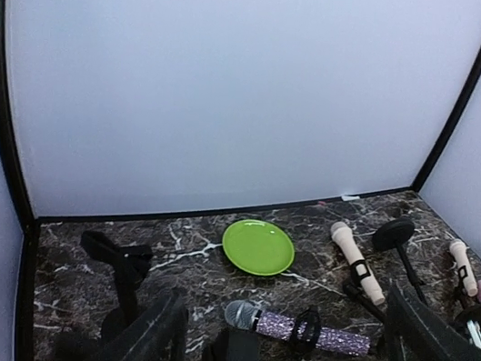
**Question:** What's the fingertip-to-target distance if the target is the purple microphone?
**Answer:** Right now, the purple microphone is 15.9 inches from the gripper tips.

